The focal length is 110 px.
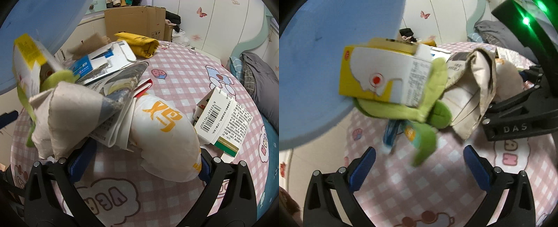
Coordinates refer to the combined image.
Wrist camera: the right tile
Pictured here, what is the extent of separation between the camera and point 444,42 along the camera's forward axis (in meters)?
1.121

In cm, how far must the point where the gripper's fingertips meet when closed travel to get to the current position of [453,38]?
146.2

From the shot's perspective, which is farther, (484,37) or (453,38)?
(453,38)

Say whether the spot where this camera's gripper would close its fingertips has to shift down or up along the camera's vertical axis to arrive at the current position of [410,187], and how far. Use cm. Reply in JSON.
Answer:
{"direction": "down", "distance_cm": 5.1}

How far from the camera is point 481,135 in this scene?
124 mm

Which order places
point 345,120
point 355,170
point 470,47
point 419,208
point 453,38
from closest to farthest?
point 355,170, point 419,208, point 470,47, point 345,120, point 453,38

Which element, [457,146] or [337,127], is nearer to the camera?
[457,146]

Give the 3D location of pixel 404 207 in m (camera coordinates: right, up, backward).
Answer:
(-0.017, -0.109, -0.093)

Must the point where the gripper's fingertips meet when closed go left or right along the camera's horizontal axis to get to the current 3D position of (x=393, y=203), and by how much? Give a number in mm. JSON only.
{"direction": "left", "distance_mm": 32}

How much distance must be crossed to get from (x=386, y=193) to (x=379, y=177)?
27 millimetres

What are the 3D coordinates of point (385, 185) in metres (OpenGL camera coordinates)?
(-0.046, -0.092, -0.117)

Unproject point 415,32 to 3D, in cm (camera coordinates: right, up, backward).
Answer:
(-4.1, 105.6, -103.7)

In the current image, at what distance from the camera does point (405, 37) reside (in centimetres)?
91.5

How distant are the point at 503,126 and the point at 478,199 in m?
0.083

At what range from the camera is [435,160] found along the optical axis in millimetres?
124

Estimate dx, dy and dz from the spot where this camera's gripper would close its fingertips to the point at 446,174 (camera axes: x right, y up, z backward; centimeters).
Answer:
(3.2, -3.2, 2.2)

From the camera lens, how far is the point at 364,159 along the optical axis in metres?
0.084

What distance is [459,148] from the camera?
0.123 meters

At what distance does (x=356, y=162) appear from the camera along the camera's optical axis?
0.076 meters

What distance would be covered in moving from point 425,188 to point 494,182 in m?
0.082

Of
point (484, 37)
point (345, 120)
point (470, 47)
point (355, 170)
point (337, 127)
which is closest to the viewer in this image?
point (355, 170)

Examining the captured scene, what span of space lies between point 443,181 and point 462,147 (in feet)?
0.157

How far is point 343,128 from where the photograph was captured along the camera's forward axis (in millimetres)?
656

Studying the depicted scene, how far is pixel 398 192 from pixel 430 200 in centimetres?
4.2

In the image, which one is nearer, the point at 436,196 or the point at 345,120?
the point at 436,196

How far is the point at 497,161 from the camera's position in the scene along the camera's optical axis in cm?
9.6

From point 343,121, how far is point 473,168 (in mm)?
853
